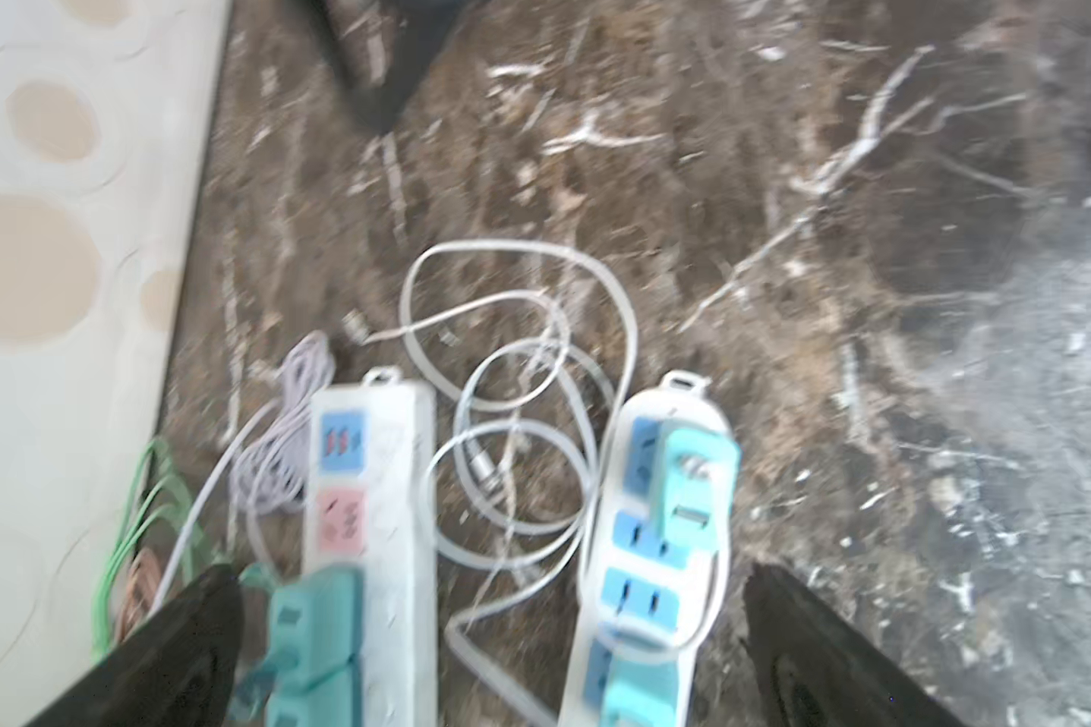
- 3 cm of clearance, enough for the teal cube plug at (313, 606)? Return a boolean.
- false
- The small white power strip at (373, 420) is how far from the camera? No need to be exact.
- approximately 31 cm
- Checking: how far is the teal cube plug at (313, 606) from my camera right now? No need to be exact.
- approximately 25 cm
